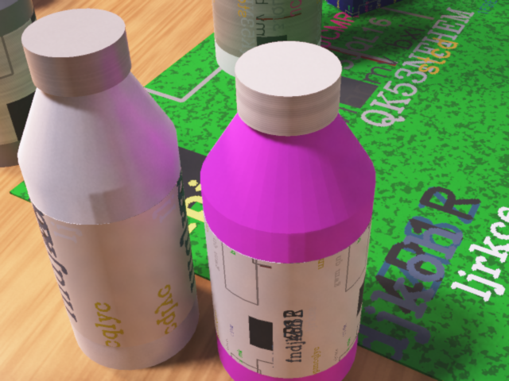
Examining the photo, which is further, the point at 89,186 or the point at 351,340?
the point at 351,340

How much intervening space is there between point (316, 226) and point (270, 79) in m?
0.044

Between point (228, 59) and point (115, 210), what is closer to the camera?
point (115, 210)

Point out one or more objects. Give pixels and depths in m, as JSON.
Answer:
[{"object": "bottle", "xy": [107, 192], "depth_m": 0.208}]

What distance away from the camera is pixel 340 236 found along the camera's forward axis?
20.3 centimetres

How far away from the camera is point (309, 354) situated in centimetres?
23.5

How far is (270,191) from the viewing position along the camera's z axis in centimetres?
19.5

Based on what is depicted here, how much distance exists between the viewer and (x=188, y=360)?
270 mm

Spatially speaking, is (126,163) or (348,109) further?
(348,109)

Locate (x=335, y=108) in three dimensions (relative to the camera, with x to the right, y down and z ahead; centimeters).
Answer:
(2.3, -2.3, 19.2)

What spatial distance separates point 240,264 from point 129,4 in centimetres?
35.4

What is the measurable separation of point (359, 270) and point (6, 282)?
0.166m

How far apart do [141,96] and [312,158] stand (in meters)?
0.059

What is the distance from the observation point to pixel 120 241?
0.729 ft

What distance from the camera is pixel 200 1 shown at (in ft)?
1.681

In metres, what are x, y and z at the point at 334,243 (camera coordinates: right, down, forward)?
(0.024, 0.016, 0.203)

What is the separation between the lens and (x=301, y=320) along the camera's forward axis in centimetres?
22.2

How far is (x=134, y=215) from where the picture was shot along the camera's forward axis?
8.58 inches
